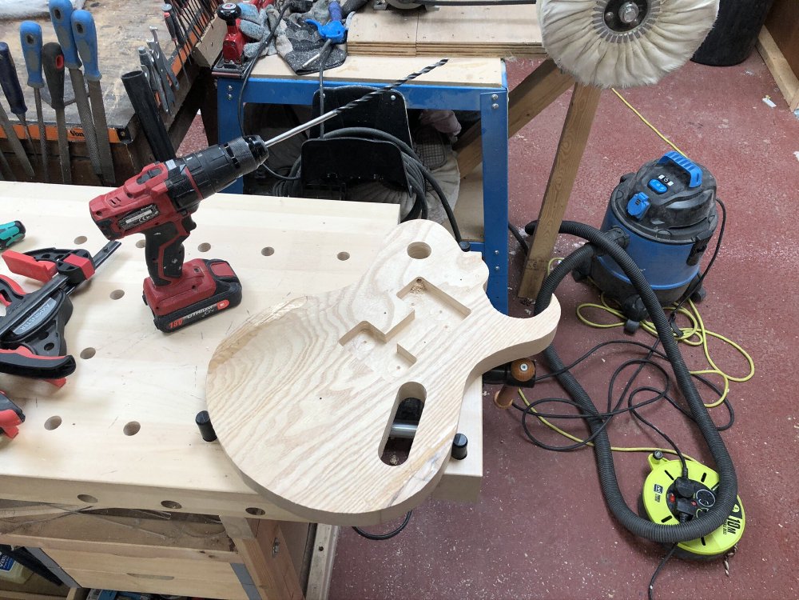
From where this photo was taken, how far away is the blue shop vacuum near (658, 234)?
156 cm.
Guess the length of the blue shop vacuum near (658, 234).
41 cm.
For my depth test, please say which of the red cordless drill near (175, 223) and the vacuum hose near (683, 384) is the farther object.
The vacuum hose.
